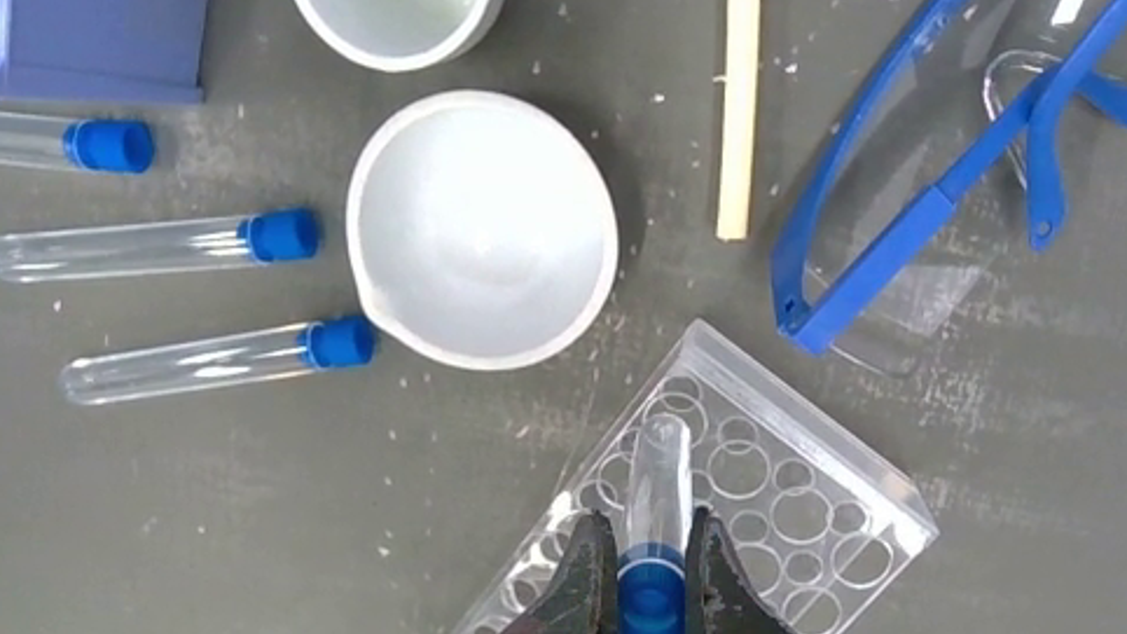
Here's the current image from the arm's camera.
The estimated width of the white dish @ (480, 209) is 0.064 meters.
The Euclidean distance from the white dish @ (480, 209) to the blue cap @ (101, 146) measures 0.097 meters.
